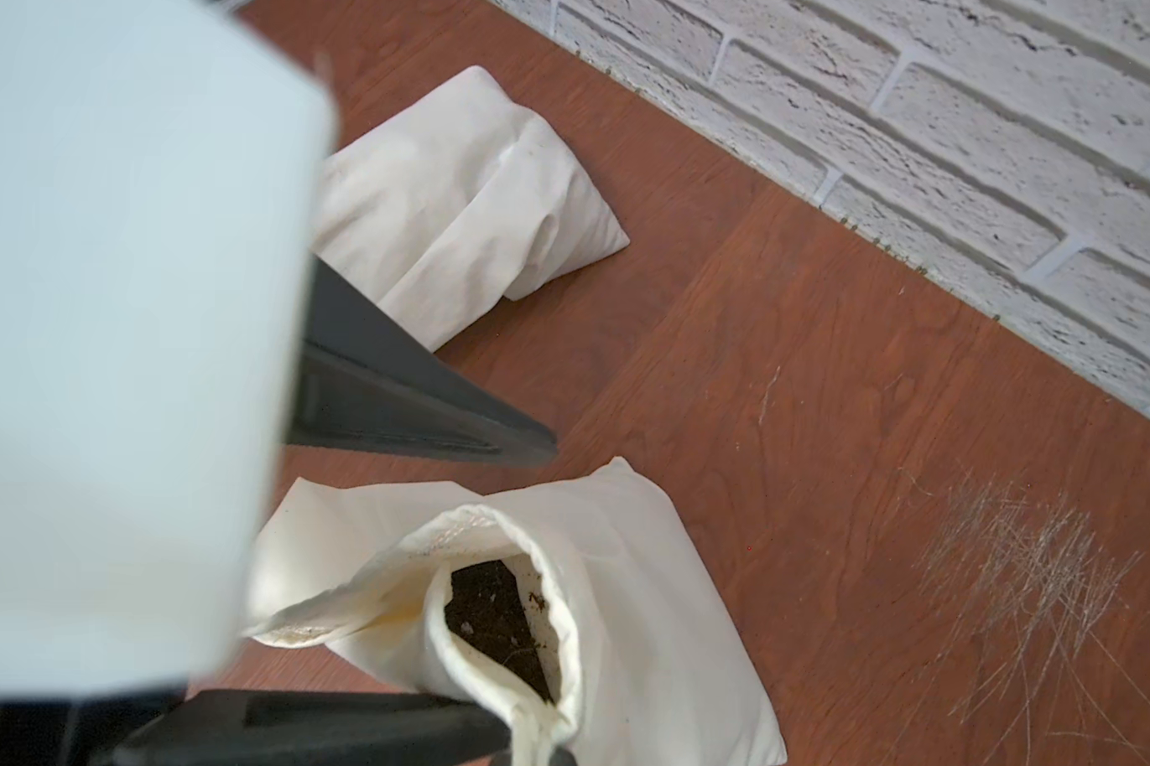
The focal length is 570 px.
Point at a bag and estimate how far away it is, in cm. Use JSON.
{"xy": [460, 211], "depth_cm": 39.2}
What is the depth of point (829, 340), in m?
0.458
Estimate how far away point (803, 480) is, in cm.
41.1
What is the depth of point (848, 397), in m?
0.439
